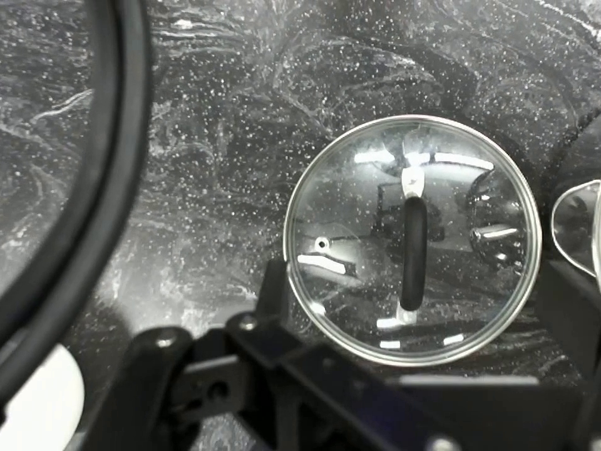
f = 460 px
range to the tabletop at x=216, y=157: 32.9 cm
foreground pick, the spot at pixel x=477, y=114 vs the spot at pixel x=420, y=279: the spot at pixel x=420, y=279
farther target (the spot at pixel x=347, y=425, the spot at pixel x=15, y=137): the spot at pixel x=15, y=137
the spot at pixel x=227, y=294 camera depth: 33.9 cm
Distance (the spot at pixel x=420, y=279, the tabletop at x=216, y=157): 16.9 cm
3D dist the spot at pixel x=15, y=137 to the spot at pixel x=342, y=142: 24.3 cm
